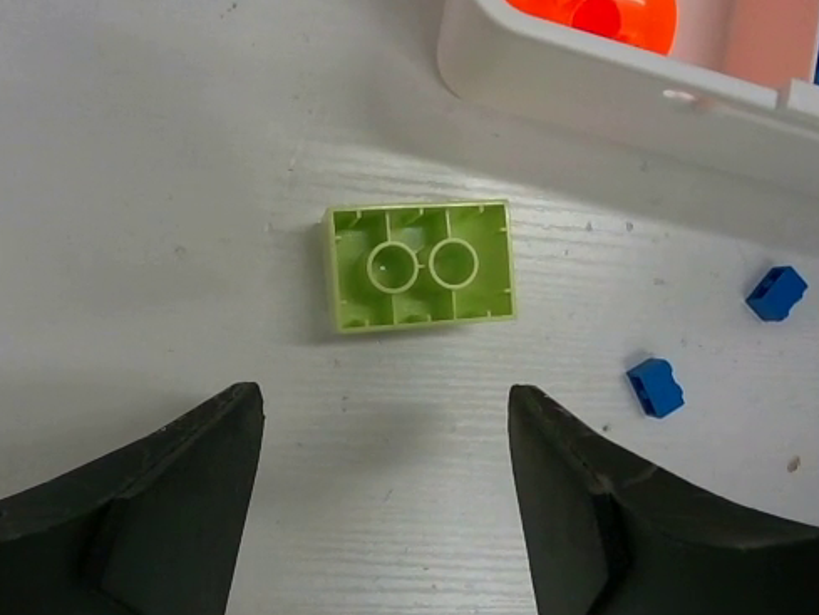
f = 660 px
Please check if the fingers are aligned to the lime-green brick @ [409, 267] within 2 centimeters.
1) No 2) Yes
2) Yes
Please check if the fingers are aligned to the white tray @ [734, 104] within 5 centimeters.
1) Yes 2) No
2) No
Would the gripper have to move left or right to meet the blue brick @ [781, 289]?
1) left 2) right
2) right
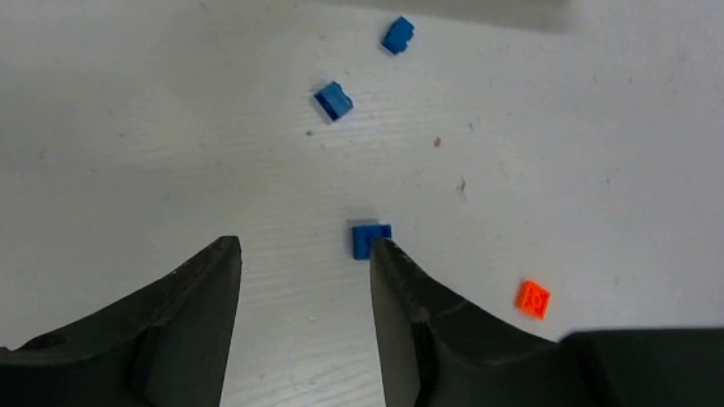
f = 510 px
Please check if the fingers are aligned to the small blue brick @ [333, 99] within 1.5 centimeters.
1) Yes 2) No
2) No
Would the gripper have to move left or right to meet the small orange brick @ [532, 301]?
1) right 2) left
1) right
